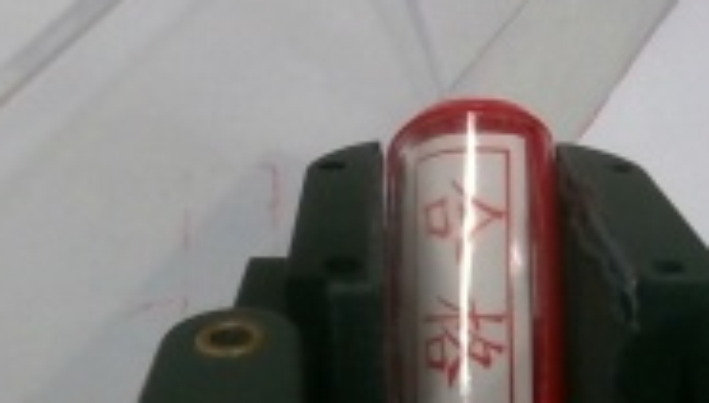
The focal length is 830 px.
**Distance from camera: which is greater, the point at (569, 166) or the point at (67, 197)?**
the point at (67, 197)

